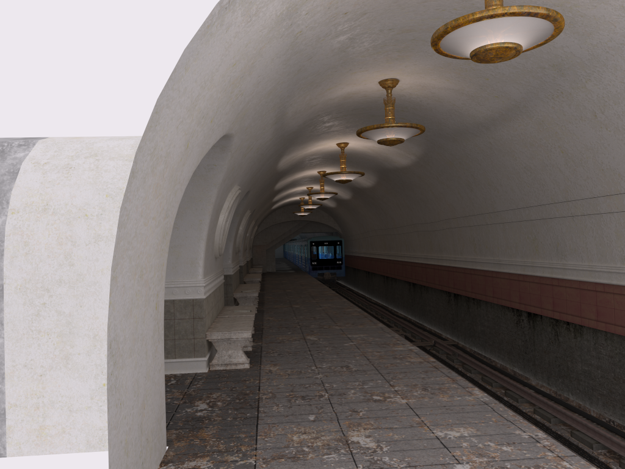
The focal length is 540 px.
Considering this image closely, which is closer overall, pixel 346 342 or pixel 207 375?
pixel 207 375

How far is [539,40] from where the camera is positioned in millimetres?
4266

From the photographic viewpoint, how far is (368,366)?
719 cm

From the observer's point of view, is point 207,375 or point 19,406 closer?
point 19,406

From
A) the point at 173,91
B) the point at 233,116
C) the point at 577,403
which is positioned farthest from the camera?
the point at 577,403

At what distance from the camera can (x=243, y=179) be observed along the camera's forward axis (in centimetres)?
933

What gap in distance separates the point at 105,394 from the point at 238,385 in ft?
7.23

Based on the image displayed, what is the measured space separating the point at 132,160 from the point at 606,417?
7.27 metres

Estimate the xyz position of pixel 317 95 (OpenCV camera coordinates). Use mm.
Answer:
(74, -1980, 7719)

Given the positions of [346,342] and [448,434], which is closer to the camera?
[448,434]

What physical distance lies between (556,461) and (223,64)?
3.75m

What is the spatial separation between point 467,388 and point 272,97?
3923 millimetres

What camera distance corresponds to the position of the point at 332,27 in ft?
17.0

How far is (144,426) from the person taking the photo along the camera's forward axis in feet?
12.1

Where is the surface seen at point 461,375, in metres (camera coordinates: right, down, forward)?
(3.03, 2.87, 11.01)

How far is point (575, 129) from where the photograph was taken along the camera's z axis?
7037 mm

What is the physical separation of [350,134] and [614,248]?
237 inches

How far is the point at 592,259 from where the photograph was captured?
788 cm

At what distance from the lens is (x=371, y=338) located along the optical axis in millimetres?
9284

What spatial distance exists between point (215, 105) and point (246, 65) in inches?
16.1

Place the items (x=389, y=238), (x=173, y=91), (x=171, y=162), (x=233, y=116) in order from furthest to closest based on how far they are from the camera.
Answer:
(x=389, y=238) → (x=233, y=116) → (x=171, y=162) → (x=173, y=91)

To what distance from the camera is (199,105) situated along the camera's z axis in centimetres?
387

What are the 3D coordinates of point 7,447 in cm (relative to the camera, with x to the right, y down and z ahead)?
(-247, 172, 438)
